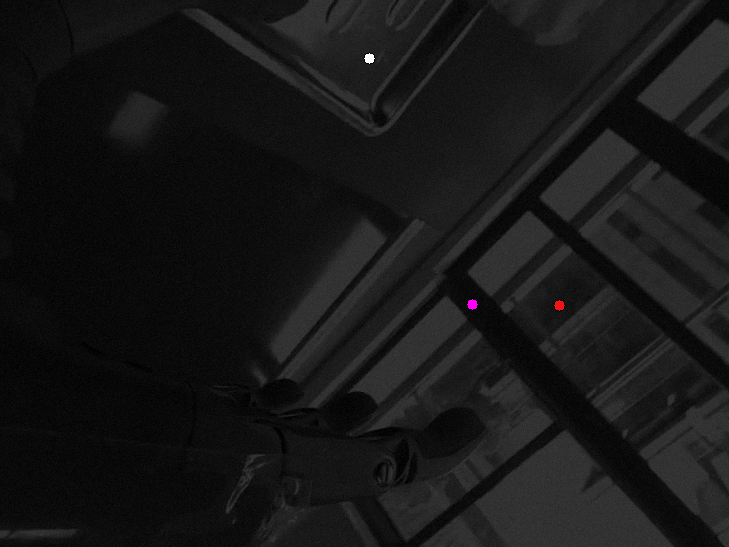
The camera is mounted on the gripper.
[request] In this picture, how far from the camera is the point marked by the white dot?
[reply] Around 0.38 m
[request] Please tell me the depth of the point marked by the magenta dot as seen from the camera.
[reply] Around 2.29 m
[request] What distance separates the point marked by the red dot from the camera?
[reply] Around 2.17 m
